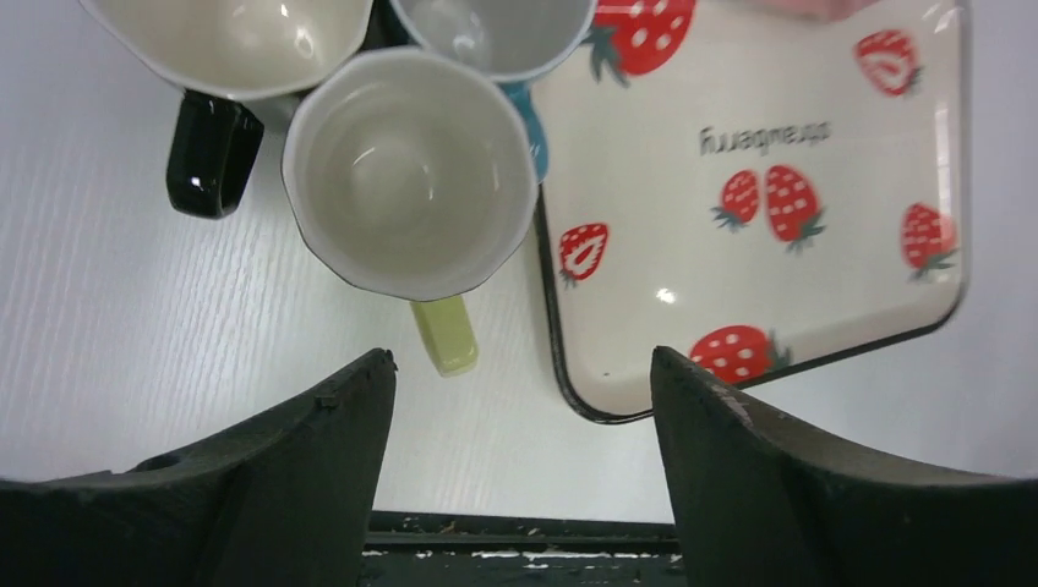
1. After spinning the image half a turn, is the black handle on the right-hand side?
yes
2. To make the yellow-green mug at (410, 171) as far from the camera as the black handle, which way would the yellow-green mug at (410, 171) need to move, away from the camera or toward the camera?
toward the camera
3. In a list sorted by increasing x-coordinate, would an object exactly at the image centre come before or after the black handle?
after
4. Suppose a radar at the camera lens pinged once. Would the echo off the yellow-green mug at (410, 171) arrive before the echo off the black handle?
no
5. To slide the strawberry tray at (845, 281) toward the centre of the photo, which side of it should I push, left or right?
right
